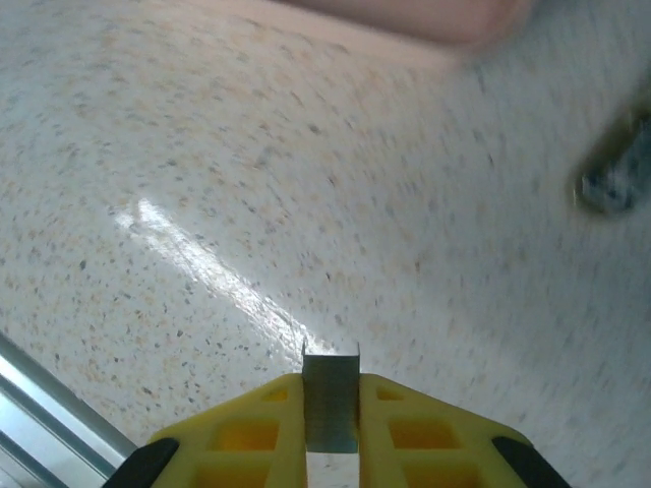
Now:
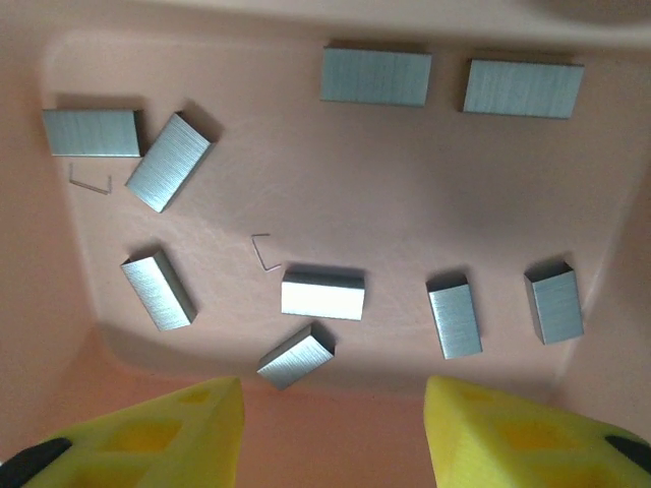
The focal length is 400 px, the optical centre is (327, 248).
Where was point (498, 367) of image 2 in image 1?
[429, 14]
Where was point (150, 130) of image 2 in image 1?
out of view
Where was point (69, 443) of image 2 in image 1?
on the gripper
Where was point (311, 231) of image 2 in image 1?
out of view
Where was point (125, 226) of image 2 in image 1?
out of view
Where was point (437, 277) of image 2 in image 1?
out of view
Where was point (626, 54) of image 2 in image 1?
out of view
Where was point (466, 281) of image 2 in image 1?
out of view
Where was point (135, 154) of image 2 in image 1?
out of view
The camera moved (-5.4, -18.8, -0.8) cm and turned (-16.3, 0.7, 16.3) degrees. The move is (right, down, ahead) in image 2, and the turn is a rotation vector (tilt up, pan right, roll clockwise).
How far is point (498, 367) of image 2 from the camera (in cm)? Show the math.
In image 1: (429, 14)
Lens distortion: small
Without the rotation = (429, 14) rotated by (16.3, -0.7, -16.3) degrees = (343, -200)
Disparity in y = -200 − 367 = -567 px
Pixels from centre = -200 − 248 = -448 px
Depth = (focal length × move down − pixels from centre × move ahead) ÷ disparity = (400 × (-18.8) − (-448) × (-0.8)) ÷ (-567) = (-7520 − 358.4) ÷ (-567) = -7878.4 ÷ (-567) = 13.9 cm
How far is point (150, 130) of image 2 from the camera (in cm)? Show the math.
In image 1: out of view, so can't triangulate
Estimated depth ≈ 10.9 cm
